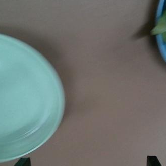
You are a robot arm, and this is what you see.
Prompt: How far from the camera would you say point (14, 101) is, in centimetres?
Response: It's 30.5 centimetres away.

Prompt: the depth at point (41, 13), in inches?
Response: Around 10.9 inches.

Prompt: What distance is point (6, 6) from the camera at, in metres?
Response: That's 0.267 metres.

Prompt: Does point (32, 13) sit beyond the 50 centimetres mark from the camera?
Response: no

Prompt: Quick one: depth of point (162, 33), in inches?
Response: Somewhere near 11.4 inches.

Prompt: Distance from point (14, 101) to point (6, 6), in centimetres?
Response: 13.2 centimetres or so.

